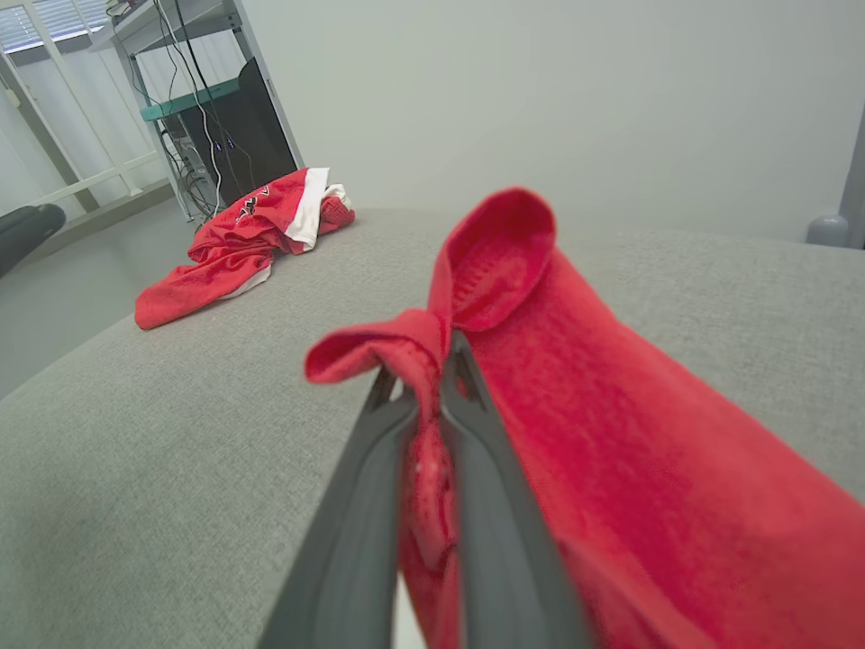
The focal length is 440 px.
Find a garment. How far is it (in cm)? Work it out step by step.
Location: (297, 208)
Edge pixels: (134, 319), (334, 184)
Size in the image = sqrt((334 - 134)^2 + (319 - 184)^2) = 241 px
True size ≈ 23.8 cm
Distance from the camera = focal length * true size / size in the image = 440 * 23.8 / 241 = 43.5 cm
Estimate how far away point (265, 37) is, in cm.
87.9
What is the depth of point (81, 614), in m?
0.19
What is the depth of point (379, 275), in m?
0.36
